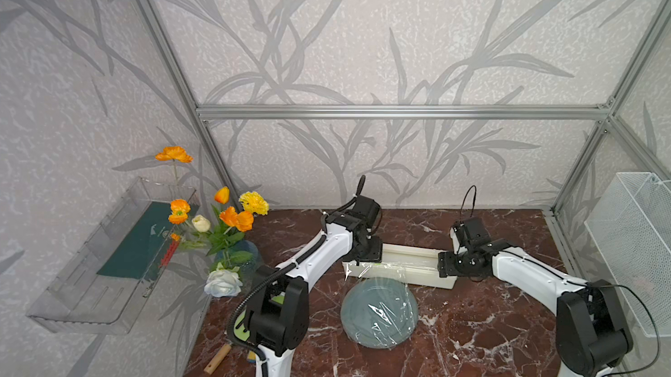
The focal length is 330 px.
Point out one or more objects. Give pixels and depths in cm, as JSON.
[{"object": "green garden fork wooden handle", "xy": [221, 353], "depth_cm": 87.0}, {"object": "red pen", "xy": [171, 250], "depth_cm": 70.8}, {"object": "flower bouquet in glass vase", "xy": [226, 239], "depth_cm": 85.4}]
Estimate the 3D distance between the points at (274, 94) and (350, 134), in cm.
24.1
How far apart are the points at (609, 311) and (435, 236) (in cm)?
68.0
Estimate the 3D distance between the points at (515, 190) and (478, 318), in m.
0.53
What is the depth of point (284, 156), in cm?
109.9
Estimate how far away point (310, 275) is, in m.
0.57
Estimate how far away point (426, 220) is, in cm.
120.0
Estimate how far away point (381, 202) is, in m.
1.25
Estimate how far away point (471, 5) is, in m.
0.78
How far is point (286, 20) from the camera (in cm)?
80.1
